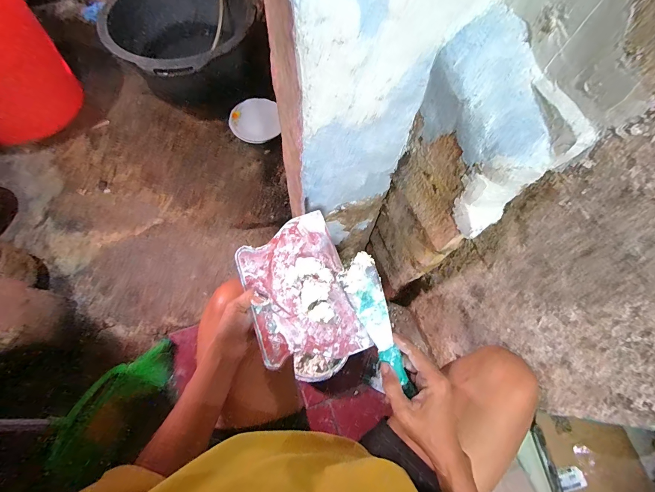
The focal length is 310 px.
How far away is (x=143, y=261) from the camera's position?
912 millimetres

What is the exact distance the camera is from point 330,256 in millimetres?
456

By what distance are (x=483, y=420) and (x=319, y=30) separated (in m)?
0.527

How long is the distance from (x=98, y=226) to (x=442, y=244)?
1.022 meters

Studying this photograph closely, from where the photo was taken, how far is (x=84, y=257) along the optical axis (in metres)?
0.922

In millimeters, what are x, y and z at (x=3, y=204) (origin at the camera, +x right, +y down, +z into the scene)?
(-967, -125, 931)

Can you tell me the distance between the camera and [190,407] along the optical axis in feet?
1.330

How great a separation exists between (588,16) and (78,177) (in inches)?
51.66

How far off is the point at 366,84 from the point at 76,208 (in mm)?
1072

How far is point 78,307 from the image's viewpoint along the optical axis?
84.3 cm

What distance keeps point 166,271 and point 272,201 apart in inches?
15.41

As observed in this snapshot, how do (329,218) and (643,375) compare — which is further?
(329,218)

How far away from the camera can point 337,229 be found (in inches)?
29.82

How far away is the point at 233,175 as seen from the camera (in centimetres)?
109.4

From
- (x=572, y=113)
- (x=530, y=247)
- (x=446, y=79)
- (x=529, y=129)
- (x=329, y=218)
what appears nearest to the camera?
(x=572, y=113)

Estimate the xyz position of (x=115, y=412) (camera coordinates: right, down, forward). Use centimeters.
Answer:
(-47.0, 37.0, 69.3)

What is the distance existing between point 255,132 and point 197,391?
96.9 centimetres

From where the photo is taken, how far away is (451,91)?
37.0 centimetres

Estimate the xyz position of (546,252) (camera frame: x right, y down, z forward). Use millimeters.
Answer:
(272, 8, 387)

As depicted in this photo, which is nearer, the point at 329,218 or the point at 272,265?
the point at 272,265

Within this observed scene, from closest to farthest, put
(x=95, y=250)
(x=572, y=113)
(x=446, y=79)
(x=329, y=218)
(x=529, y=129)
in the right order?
(x=572, y=113), (x=529, y=129), (x=446, y=79), (x=329, y=218), (x=95, y=250)

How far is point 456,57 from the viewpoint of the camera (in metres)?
0.351

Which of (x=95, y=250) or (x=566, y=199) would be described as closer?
(x=566, y=199)
